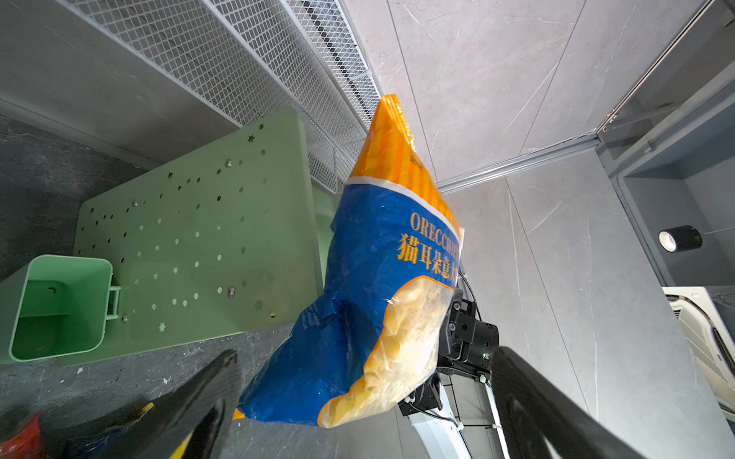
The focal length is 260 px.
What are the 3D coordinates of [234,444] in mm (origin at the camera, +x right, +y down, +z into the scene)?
(-250, 399, 484)

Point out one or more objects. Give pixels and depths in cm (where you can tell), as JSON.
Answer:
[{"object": "bag", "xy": [378, 297], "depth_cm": 15.9}, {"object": "small green cup", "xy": [52, 306]}]

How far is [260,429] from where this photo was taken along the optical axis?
21.40 inches

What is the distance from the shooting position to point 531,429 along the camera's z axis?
0.082m

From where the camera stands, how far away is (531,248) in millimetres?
765

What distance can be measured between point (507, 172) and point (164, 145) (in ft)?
2.913

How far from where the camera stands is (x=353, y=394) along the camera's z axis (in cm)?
16.1

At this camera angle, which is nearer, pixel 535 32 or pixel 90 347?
pixel 90 347

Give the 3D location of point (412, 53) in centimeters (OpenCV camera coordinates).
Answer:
(6.8, -23.1, 38.7)

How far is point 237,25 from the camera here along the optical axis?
192 mm

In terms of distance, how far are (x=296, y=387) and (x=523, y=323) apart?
77.4 centimetres

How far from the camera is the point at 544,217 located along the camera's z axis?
0.770 m

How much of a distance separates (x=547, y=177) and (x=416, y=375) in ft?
2.709

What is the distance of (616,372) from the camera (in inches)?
25.37

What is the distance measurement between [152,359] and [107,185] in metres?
0.261

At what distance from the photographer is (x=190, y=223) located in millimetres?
276

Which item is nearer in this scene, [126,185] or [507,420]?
[507,420]
